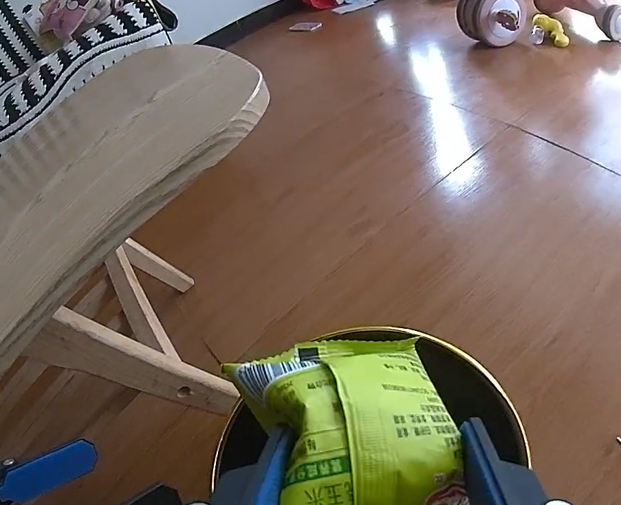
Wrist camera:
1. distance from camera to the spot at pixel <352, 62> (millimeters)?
1362 mm from the camera.
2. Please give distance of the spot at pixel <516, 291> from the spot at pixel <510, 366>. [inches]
5.3 in or so.
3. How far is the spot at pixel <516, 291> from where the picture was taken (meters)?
0.611 m or so.
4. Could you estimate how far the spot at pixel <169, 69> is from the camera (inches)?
Roughly 16.1 in from the viewpoint.
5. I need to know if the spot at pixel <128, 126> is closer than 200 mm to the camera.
no
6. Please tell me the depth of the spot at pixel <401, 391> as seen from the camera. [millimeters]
Close to 114 mm.
